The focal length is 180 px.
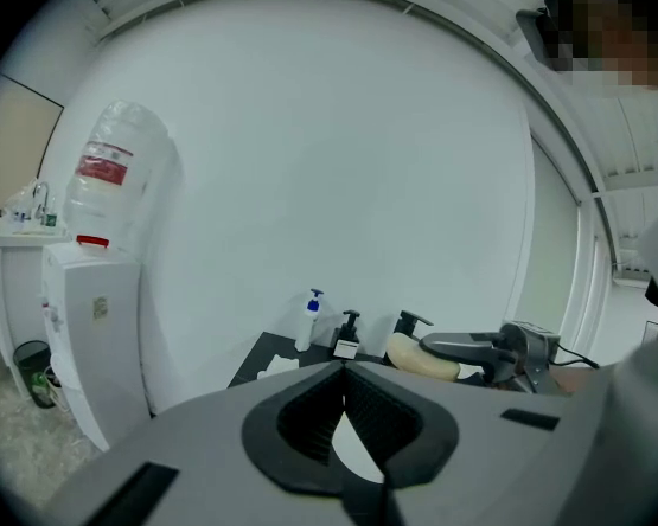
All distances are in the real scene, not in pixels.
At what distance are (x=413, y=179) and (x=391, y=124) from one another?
0.22 metres

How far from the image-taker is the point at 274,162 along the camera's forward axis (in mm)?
507

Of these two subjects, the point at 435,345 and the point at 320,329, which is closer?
the point at 435,345

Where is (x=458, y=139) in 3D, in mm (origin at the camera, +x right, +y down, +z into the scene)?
(511, -516, 548)

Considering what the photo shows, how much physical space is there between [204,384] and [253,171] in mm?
749

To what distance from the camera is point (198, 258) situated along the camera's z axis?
0.50 m

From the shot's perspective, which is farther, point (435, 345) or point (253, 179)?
point (253, 179)

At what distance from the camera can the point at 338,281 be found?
528mm

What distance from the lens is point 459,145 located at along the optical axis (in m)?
0.55

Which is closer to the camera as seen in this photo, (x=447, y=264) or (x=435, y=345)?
(x=435, y=345)

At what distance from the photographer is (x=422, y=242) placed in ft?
1.79

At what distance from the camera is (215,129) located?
1.604ft

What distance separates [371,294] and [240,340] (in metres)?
0.44

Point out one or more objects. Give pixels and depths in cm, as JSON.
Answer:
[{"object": "white bottle", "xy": [310, 322], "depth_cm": 45.0}]

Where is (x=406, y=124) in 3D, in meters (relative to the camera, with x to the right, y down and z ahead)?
(0.269, -0.507, 0.531)

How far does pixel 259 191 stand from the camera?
0.51 m

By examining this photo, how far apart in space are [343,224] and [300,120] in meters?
0.38

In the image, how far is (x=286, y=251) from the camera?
0.52 meters
